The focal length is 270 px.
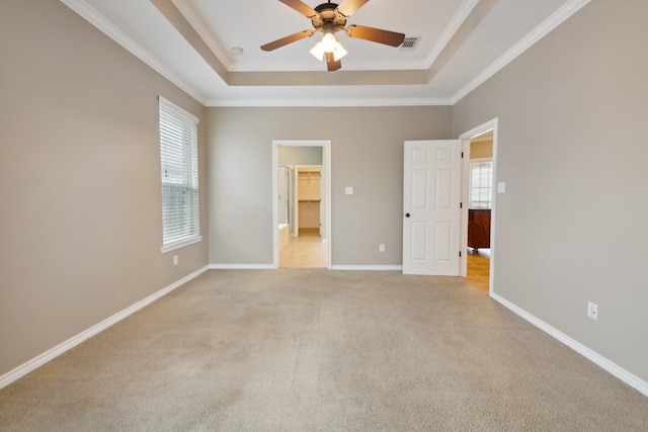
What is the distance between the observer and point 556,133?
7.40ft

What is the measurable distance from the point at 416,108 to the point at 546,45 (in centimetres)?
190

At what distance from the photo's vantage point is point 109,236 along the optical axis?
2428 millimetres

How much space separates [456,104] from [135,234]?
14.7 ft

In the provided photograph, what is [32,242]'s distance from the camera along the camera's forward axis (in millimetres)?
1800

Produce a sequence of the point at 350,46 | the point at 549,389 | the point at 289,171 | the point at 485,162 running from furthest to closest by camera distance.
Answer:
the point at 289,171, the point at 485,162, the point at 350,46, the point at 549,389

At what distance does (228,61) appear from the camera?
3.42 metres

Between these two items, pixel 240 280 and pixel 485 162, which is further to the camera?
pixel 485 162

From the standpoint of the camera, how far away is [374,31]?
7.03 feet

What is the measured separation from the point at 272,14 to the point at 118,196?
7.39 feet

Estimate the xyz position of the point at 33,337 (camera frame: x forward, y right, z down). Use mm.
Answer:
(1814, -1949, 816)

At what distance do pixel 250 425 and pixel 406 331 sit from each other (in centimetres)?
147

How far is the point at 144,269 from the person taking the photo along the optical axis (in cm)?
288

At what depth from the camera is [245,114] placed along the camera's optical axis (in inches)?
166

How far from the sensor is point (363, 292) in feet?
10.9

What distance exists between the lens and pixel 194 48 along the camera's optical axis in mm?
2711

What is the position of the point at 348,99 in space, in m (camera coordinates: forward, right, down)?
(4.09, 0.38, -1.76)

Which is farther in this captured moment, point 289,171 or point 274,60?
point 289,171

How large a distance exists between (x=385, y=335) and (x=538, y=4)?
288 cm

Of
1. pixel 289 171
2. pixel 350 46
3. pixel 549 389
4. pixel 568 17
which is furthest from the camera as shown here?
pixel 289 171

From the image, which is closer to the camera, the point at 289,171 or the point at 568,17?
the point at 568,17

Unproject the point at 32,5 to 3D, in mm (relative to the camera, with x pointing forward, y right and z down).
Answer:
(1783, -1922, -1391)

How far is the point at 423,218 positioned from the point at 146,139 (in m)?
3.66
